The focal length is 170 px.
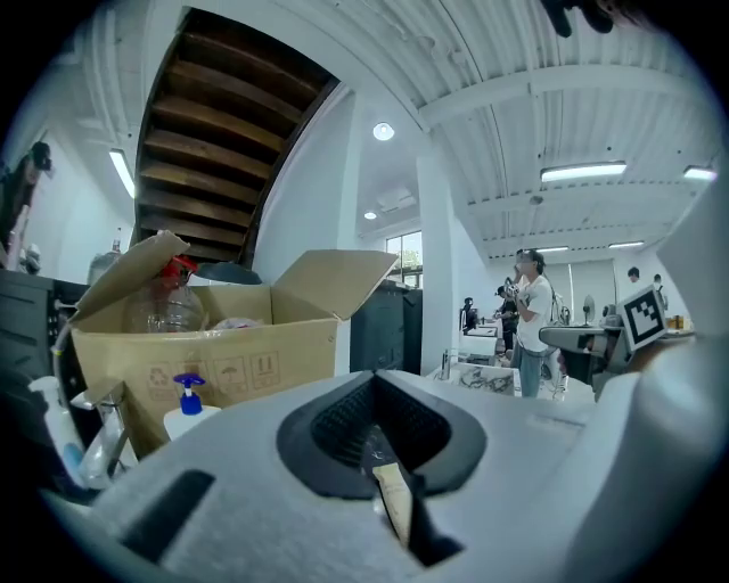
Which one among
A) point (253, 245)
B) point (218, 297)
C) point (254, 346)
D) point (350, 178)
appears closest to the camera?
point (254, 346)

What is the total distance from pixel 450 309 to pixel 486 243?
3.892 metres

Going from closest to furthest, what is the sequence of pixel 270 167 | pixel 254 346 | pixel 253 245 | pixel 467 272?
pixel 254 346 < pixel 270 167 < pixel 253 245 < pixel 467 272

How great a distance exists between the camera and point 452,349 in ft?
3.765

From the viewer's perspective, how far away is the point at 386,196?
530.7 cm

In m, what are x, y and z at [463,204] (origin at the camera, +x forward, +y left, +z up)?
(2.378, -1.490, 1.348)

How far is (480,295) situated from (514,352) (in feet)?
13.721

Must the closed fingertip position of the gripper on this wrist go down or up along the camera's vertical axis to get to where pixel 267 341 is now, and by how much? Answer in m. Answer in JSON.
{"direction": "down", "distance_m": 0.035}

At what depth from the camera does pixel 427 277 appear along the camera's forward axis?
131.1 centimetres

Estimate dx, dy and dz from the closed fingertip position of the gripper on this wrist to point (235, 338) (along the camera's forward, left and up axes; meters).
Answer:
(0.113, 0.216, -0.024)

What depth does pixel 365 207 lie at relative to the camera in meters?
6.061

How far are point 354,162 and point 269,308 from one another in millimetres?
864

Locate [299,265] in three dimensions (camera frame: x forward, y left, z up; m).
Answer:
(0.760, 0.325, 0.107)

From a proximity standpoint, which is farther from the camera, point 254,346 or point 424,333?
point 424,333

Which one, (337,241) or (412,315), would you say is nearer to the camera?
(337,241)

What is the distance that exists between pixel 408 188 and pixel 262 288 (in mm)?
5297

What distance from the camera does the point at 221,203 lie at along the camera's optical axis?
128.0 centimetres

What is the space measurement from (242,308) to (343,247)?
0.520m

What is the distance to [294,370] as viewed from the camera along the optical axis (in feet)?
0.989

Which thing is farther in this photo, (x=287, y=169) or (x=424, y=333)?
(x=287, y=169)

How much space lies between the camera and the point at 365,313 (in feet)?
3.147

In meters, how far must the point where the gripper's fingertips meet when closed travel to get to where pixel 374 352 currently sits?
0.902

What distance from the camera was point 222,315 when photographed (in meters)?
0.584

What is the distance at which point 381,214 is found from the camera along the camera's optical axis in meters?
6.436

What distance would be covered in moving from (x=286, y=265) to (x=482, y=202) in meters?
3.063

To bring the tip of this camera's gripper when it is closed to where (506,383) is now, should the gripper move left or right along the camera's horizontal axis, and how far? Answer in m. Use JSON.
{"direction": "right", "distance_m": 0.781}

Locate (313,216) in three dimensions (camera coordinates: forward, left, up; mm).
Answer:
(888, 306, 401)
